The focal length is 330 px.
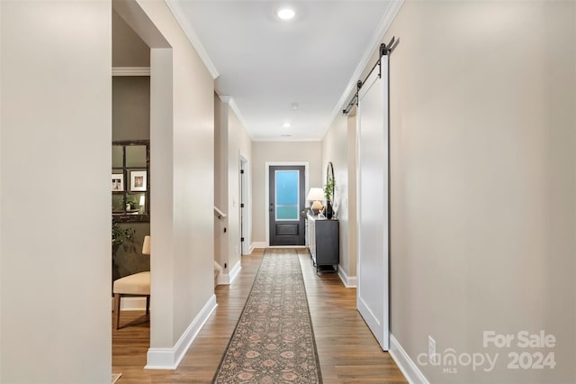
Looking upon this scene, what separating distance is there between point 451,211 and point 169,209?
5.95 ft

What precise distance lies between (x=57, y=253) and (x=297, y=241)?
6.84m

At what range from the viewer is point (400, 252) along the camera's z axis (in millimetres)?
2348

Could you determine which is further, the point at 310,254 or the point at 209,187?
the point at 310,254

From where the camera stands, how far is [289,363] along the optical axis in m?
2.41

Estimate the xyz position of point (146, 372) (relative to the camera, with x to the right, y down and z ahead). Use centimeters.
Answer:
(-98, 125, 231)

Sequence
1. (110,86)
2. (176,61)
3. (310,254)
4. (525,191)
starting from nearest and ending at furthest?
(525,191)
(110,86)
(176,61)
(310,254)

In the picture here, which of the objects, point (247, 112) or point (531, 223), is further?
point (247, 112)

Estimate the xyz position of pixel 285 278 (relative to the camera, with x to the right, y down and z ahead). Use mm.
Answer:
(-33, 1278, 4973)

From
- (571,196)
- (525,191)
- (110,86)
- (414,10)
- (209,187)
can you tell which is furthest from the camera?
(209,187)

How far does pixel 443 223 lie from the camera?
1.72 meters

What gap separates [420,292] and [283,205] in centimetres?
600

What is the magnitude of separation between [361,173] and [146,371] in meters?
2.49

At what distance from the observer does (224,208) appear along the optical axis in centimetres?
468

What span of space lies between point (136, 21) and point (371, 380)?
2706 millimetres

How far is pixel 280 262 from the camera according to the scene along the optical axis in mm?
6102

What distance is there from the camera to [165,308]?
7.89ft

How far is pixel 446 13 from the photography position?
168 cm

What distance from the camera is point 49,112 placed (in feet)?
3.83

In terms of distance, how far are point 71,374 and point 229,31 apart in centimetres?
251

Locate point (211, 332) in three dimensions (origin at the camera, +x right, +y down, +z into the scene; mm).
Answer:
(-679, 1249, 2984)

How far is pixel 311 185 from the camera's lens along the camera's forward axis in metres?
7.87

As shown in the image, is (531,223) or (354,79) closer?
(531,223)
